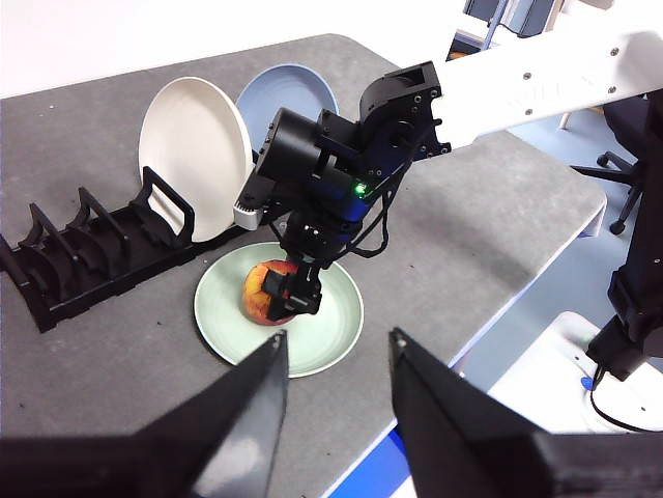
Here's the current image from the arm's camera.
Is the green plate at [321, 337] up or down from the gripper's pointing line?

down

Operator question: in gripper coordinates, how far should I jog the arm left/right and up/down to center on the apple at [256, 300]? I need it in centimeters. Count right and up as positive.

[-9.2, -16.2]

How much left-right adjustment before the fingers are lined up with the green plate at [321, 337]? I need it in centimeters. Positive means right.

-2.2

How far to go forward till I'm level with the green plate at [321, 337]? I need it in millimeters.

382

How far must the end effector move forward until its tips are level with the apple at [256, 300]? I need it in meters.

0.359

